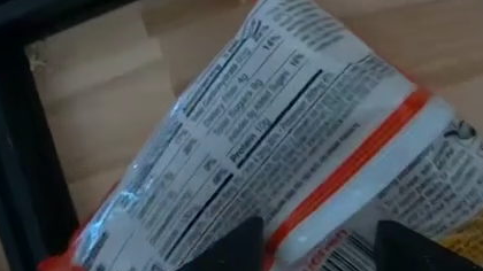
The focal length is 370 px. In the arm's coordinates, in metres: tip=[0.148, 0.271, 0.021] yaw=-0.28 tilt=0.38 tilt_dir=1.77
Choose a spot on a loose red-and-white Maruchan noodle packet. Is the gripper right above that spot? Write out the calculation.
Loose red-and-white Maruchan noodle packet: at (300, 160)
Where the gripper would land: (325, 238)
Gap right in the image ≈ -0.004 m
Gap up in the image ≈ 0.023 m
Image right, in the arm's axes = (cos(yaw), sin(yaw)) = (cos(-0.28), sin(-0.28)) = (0.961, -0.276)
Image up, in the arm's axes = (-sin(yaw), cos(yaw)) = (0.276, 0.961)
Move = gap right * image right + gap up * image up = -0.004 * (0.961, -0.276) + 0.023 * (0.276, 0.961) = (0.003, 0.023) m
Goal = tip + move = (0.148, 0.271) + (0.003, 0.023) = (0.151, 0.294) m
Distance to move = sqrt(0.003^2 + 0.023^2) = 0.023 m
Lined up (within 0.02 m)? 0.023 >= 0.02, so no
